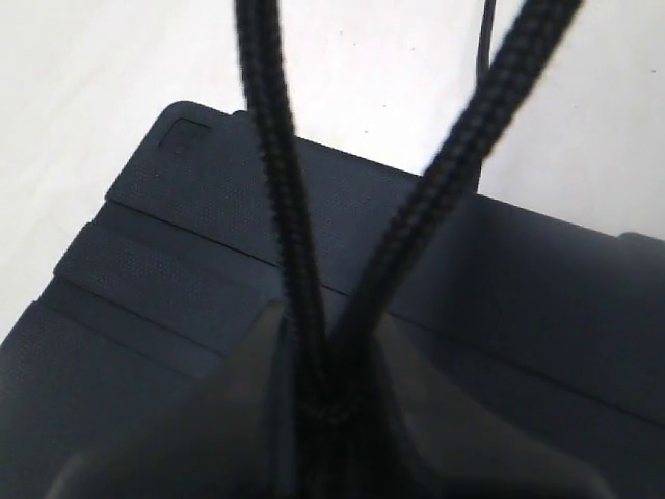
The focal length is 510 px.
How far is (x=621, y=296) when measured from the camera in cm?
18.3

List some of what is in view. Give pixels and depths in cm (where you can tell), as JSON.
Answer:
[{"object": "black case", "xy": [156, 261], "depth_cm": 21.0}, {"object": "black cord", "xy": [276, 188]}, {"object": "pale table", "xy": [94, 94], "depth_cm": 33.0}]

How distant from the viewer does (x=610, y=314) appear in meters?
0.181

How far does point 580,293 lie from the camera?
0.606 ft

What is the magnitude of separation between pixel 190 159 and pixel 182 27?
159 mm

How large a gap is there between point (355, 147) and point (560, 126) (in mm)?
112

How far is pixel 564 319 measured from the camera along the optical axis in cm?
18.2

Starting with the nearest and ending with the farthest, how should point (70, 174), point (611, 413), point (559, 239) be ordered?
1. point (611, 413)
2. point (559, 239)
3. point (70, 174)

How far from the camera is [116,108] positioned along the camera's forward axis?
323mm

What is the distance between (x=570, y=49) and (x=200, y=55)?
0.228m

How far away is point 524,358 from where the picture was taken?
0.177 meters

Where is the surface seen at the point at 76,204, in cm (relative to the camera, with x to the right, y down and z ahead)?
(-14.6, -1.3, 29.5)

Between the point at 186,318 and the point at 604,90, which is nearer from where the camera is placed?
the point at 186,318

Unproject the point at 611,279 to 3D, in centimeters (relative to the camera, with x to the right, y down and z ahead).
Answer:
(10.1, 1.9, 18.6)

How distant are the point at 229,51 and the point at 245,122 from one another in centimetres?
11.8

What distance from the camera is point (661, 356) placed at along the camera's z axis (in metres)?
0.173

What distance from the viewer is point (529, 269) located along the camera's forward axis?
0.626ft

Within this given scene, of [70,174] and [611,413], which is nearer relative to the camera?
[611,413]
